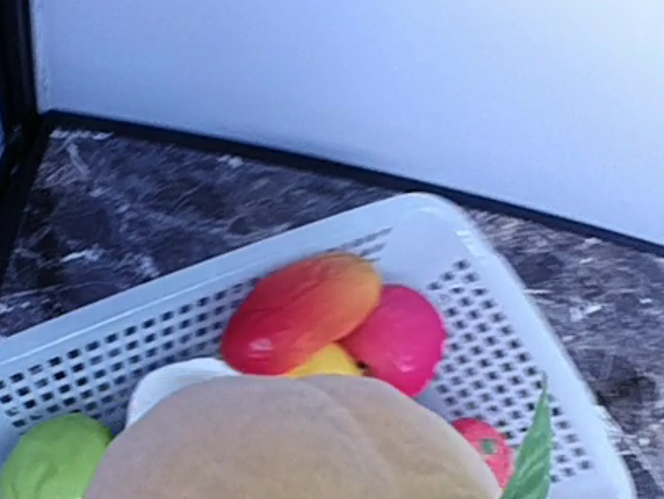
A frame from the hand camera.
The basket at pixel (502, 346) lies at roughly 35 centimeters from the camera.
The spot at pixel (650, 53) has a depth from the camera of 41 centimeters.
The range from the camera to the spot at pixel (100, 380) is 28 centimeters.
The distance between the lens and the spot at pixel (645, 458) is 45 centimeters.
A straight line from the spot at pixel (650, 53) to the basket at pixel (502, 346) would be 29 centimeters long.
